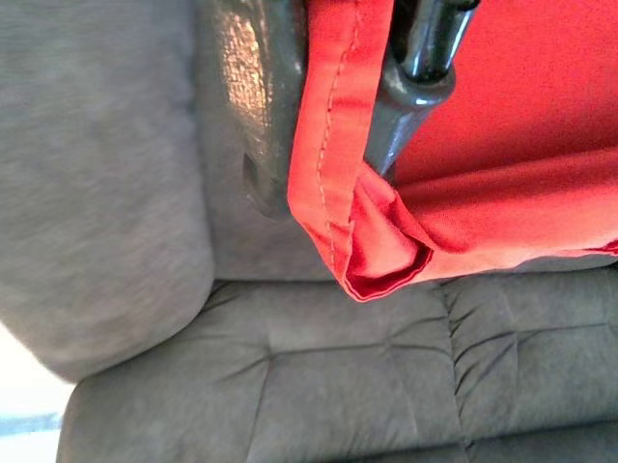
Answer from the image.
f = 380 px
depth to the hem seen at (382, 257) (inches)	3
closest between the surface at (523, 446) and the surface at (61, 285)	surface at (61, 285)
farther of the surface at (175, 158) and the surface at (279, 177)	surface at (175, 158)
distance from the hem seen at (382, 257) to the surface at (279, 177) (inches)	1
